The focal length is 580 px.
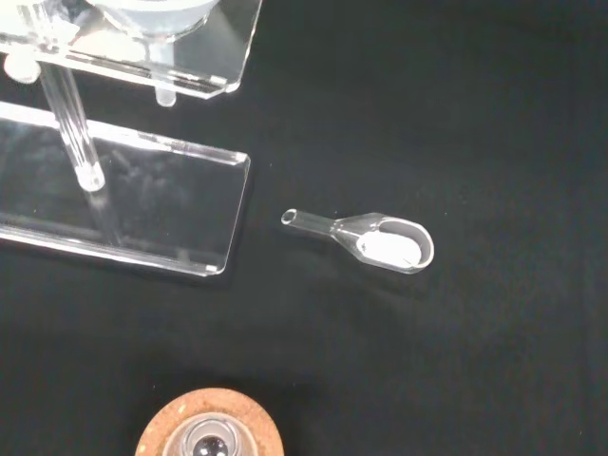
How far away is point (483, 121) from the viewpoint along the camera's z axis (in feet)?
1.554

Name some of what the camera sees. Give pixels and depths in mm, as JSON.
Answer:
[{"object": "scoop", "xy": [375, 238], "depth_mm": 401}]

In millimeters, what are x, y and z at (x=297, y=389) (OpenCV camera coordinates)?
(-5, 98, 357)

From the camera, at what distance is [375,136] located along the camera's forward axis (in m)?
0.450

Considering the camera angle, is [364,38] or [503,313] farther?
[364,38]

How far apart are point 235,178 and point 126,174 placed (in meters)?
0.074

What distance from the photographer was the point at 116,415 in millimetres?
334

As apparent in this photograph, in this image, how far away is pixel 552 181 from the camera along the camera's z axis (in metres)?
0.457

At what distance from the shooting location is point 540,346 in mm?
394

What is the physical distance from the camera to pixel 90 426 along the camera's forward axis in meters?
0.330

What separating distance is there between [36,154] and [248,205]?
0.480 feet

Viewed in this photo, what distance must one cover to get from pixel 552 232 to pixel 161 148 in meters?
0.294

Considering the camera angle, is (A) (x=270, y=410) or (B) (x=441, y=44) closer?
(A) (x=270, y=410)

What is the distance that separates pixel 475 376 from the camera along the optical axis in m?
0.378

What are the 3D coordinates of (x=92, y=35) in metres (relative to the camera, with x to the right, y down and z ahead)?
(-0.086, -0.077, 0.234)

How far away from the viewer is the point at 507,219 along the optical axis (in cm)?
43.5

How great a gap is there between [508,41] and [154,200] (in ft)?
1.121

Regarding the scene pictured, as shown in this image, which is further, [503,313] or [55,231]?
[503,313]
